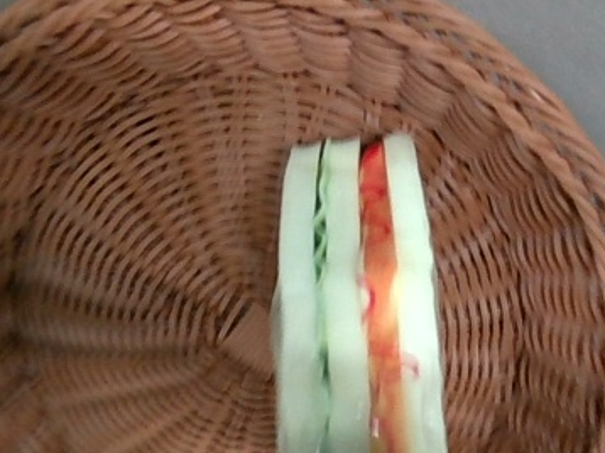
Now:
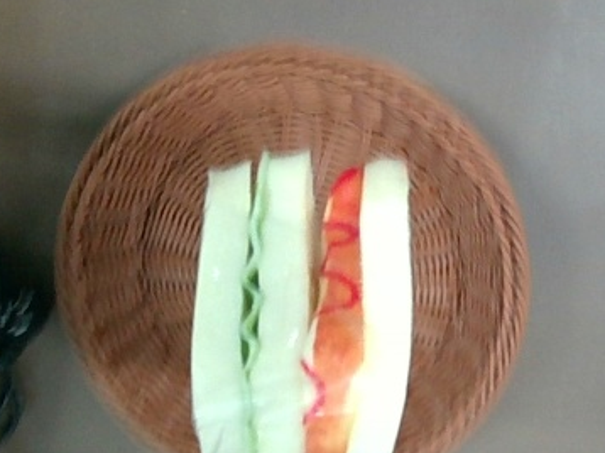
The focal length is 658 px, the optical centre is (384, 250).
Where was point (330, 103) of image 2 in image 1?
[312, 54]
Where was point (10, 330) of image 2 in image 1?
out of view
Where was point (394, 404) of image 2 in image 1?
moved
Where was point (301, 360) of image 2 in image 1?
moved
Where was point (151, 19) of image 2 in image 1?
out of view
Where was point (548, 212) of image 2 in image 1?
out of view
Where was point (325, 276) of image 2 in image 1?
moved
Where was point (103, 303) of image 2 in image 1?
out of view
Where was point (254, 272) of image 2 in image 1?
moved
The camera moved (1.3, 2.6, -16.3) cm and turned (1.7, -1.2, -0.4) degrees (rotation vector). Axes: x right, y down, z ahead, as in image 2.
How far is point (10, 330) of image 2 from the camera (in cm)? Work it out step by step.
In image 1: out of view, so can't triangulate
Estimated depth ≈ 43.7 cm
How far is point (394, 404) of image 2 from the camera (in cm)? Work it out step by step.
In image 1: it moved, so can't triangulate
Estimated depth ≈ 13.3 cm
